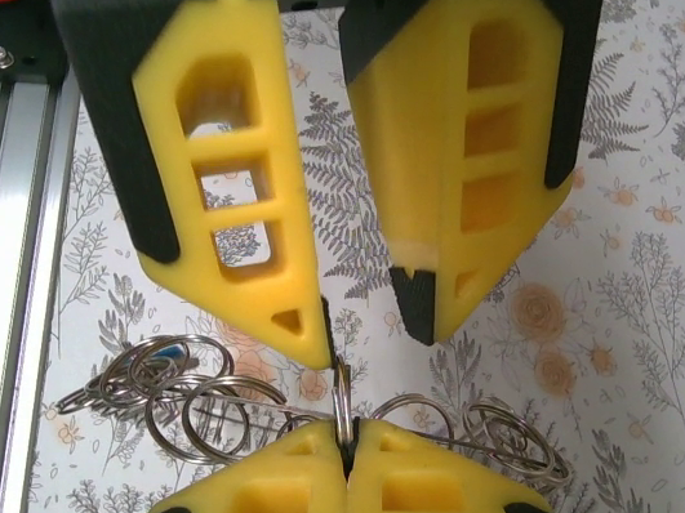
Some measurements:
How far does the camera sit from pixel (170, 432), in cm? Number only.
28.2
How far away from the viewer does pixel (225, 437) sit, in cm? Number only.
28.6
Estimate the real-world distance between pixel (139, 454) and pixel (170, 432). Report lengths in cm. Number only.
1.9
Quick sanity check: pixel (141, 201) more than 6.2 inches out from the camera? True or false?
false
